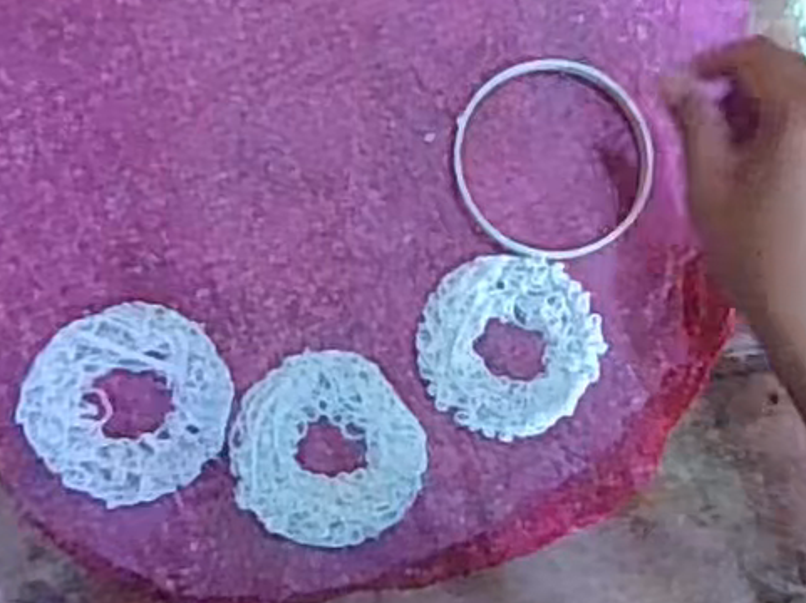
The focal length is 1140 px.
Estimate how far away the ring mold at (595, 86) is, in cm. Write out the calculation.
Edge pixels: (449, 159), (656, 159)
Real size ≈ 9.3 cm
Apparent size = 656 - 449 = 207 px
Distance from the camera = focal length · real size / apparent size = 1140 · 9.3 / 207 = 51.2 cm
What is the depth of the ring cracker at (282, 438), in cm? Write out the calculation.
Edge pixels: (228, 449), (428, 450)
Real size ≈ 8.5 cm
Apparent size = √((428 - 228)² + (450 - 449)²) = 200 px
Distance from the camera = focal length · real size / apparent size = 1140 · 8.5 / 200 = 48.5 cm
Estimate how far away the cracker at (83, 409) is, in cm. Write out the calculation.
Edge pixels: (14, 409), (233, 408)
Real size ≈ 9.1 cm
Apparent size = √((233 - 14)² + (409 - 408)²) = 219 px
Distance from the camera = focal length · real size / apparent size = 1140 · 9.1 / 219 = 47.4 cm
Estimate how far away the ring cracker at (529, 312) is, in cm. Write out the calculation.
Edge pixels: (415, 349), (607, 349)
Real size ≈ 8.5 cm
Apparent size = 607 - 415 = 192 px
Distance from the camera = focal length · real size / apparent size = 1140 · 8.5 / 192 = 50.5 cm
